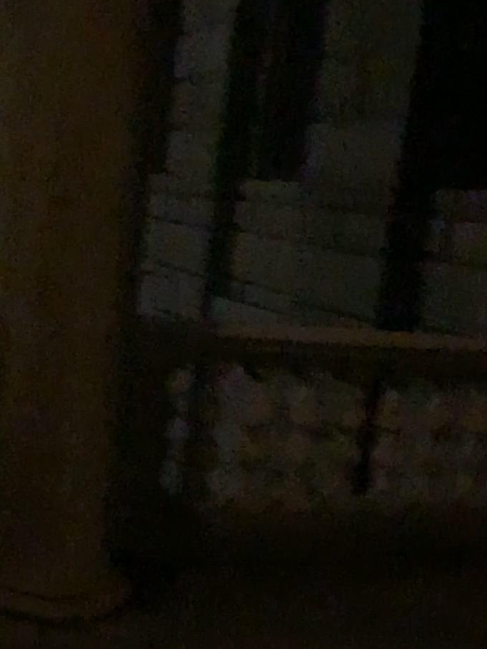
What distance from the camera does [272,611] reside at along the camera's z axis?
426 cm

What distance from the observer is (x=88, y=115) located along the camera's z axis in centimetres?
356

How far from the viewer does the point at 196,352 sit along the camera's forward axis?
4.58 meters

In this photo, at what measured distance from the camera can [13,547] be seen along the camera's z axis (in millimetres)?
3749

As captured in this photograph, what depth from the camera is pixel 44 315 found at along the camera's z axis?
3.63m

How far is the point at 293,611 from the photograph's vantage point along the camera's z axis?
4.29 metres

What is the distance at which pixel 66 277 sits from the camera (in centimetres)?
359
